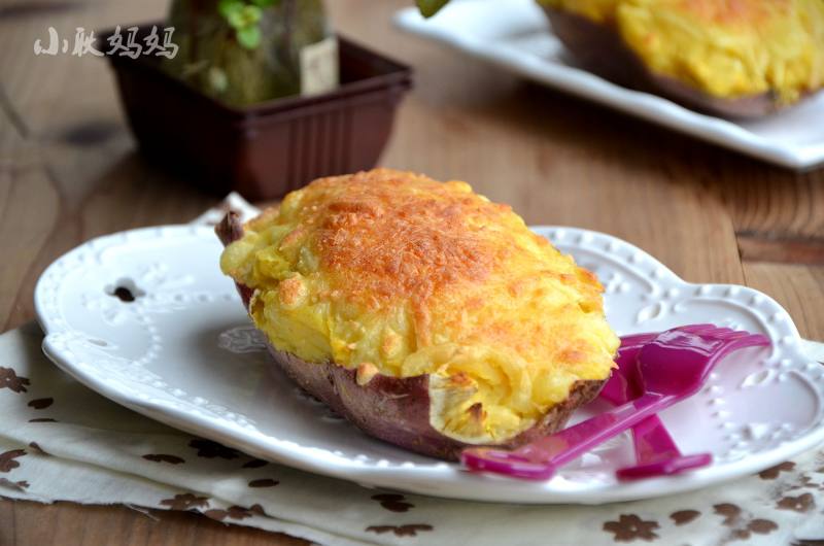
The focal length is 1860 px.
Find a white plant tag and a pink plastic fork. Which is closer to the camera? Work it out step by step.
White plant tag: pixel (319, 67), depth ≈ 75.9 cm
Pink plastic fork: pixel (659, 387), depth ≈ 53.8 cm
Depths: 53.8 < 75.9
Closer: pink plastic fork
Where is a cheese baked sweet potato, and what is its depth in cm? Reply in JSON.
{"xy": [421, 311], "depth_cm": 51.2}
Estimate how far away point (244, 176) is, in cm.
74.4
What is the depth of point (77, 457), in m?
0.53
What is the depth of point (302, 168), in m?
0.76
